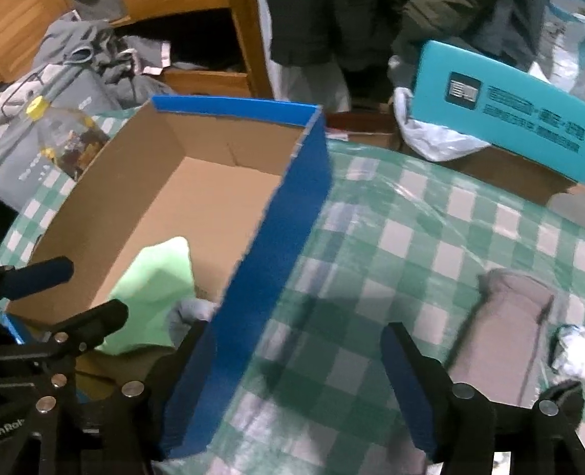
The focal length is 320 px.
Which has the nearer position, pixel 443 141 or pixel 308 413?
pixel 308 413

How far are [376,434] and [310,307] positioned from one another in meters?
0.130

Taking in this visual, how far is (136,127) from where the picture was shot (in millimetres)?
327

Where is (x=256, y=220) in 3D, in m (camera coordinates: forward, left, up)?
(0.345, 0.039, 0.019)

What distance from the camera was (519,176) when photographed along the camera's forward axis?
0.452 metres

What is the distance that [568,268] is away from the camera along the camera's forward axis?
25.7cm

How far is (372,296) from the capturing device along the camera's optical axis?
28.1cm

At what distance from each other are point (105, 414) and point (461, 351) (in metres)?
0.249

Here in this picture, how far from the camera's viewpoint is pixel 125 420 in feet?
0.199

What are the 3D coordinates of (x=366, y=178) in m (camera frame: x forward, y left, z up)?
(0.335, -0.080, 0.065)

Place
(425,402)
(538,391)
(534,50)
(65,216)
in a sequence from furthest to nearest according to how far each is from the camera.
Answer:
(534,50), (65,216), (538,391), (425,402)

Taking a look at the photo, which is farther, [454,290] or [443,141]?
[443,141]

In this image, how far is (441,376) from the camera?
0.078 metres

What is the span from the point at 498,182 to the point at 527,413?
548mm

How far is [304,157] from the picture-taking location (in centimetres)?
24.4

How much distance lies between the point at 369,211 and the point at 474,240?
12.0 cm

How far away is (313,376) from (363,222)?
0.155m

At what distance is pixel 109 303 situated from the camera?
143 millimetres

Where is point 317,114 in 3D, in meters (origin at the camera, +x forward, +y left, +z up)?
(0.245, -0.020, 0.101)

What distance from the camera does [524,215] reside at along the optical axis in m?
0.289

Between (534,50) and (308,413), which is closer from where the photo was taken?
(308,413)

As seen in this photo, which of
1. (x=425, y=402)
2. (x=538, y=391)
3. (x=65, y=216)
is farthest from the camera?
(x=65, y=216)

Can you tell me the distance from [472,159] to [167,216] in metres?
0.483
